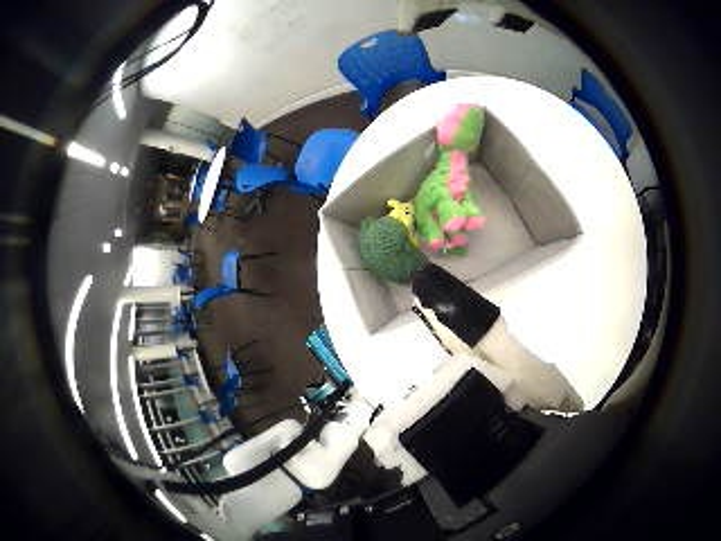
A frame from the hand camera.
Distance, the surface at (271, 122) to the surface at (372, 309)? Answer in a sentence.
=> The Euclidean distance from the surface at (271, 122) to the surface at (372, 309) measures 4.22 metres.
is the surface at (357, 127) behind the surface at (271, 122) depth-wise
=> no
Which is more close to camera, the surface at (271, 226) or the surface at (372, 309)? Answer in a sentence.
=> Looking at the surface at (271, 226) and the surface at (372, 309), the camera sits closer to the surface at (372, 309).
Give me the range from the camera to the surface at (285, 395). Answer in a sentence.
=> The camera is separated from the surface at (285, 395) by 1.88 metres.
How far is it from the surface at (386, 213) over to the surface at (271, 226)? Answer in a sentence.
=> The surface at (271, 226) lies at a distance from the surface at (386, 213) of about 2.12 metres.
the depth at the surface at (386, 213)? Answer in a sentence.
=> The surface at (386, 213) appears at a camera distance of 0.38 metres.
